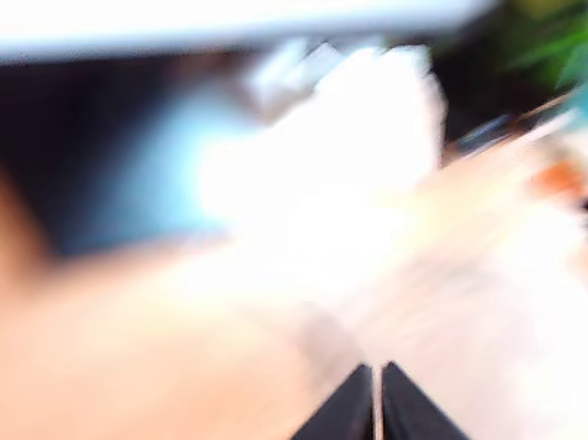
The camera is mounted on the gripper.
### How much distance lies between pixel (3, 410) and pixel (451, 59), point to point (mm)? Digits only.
562

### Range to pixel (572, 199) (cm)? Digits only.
60.7

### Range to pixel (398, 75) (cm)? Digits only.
54.8

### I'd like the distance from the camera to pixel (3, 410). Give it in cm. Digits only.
29.6

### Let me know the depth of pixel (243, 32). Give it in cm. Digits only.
37.7

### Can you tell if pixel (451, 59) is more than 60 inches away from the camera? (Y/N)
N

